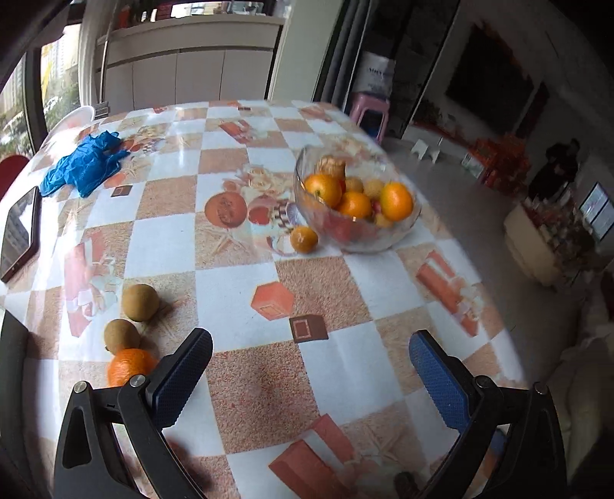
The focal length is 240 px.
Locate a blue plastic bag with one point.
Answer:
[83, 165]

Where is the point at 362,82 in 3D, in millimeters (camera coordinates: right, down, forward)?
(341, -1168, 1180)

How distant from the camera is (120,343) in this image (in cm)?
10.2

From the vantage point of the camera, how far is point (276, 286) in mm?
177

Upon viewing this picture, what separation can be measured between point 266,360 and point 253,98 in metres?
1.562

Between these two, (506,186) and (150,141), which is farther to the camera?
(506,186)

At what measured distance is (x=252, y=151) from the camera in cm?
29.0

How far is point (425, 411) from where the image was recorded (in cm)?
13.9

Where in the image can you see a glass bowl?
(400,234)

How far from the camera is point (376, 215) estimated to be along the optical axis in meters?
0.221

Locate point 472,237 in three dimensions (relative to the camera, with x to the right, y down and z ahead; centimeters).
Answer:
(115.0, -18.2, 138.3)

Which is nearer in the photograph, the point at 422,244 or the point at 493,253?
the point at 422,244

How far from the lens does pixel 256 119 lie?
0.364m

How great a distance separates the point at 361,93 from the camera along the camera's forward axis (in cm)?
124.5

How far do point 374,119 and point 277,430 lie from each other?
1.806 metres

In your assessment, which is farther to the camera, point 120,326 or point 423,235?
point 423,235

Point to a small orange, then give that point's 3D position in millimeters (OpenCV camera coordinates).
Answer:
(303,238), at (-5, -19, 189)

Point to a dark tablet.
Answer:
(19, 234)

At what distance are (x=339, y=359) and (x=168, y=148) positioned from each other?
1.087ft

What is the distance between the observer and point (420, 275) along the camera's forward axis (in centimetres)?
22.1

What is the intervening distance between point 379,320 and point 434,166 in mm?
2349
